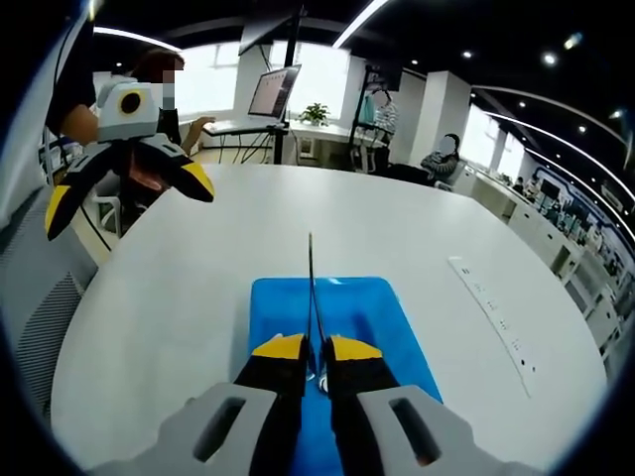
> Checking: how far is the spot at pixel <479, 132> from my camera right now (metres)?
3.41
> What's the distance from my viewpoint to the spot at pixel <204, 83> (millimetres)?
2854
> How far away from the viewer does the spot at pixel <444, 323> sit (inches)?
8
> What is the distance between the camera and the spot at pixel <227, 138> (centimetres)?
368
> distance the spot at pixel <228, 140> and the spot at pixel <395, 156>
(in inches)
140
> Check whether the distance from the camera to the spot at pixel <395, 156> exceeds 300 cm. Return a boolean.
True
